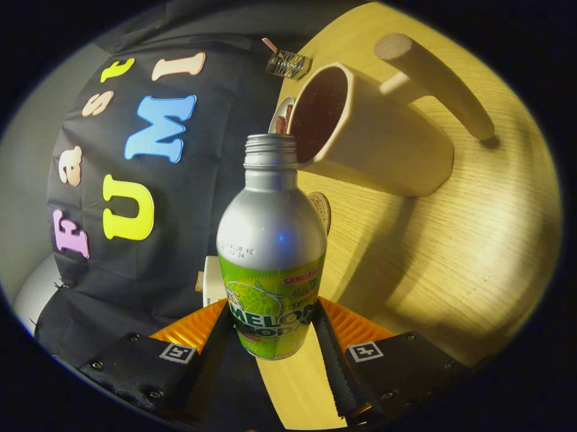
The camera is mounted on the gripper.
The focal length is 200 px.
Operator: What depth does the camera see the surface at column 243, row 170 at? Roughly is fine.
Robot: Approx. 70 cm.
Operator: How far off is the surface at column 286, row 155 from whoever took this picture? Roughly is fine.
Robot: Approx. 9 cm.
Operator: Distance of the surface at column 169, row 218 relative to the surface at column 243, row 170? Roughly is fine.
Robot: Approx. 36 cm.
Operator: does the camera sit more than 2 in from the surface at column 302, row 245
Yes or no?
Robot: Yes.
